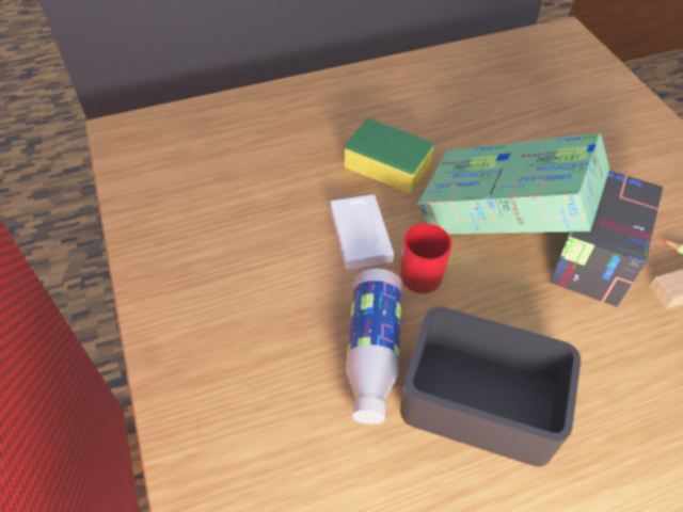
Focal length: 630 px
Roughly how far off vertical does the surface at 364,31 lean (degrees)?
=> roughly 0 degrees
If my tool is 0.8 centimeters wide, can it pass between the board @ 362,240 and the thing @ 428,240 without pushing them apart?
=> yes
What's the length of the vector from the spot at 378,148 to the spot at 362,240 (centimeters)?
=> roughly 13.4 centimeters
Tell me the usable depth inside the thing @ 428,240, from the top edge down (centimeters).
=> roughly 6.2 centimeters
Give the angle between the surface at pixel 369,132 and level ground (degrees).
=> roughly 0 degrees
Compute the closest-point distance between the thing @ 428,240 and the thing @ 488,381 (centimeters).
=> roughly 5.7 centimeters
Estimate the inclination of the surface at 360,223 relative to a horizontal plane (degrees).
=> roughly 1 degree
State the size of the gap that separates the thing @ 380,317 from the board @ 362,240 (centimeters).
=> roughly 3.6 centimeters
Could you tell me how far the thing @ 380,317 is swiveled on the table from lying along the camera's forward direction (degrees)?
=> roughly 5 degrees
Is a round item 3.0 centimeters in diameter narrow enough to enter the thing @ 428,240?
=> yes
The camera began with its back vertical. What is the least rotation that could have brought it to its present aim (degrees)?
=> roughly 52 degrees
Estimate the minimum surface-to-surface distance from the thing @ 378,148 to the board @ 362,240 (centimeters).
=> roughly 3.7 centimeters
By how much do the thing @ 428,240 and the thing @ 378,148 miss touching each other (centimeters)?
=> roughly 10.4 centimeters
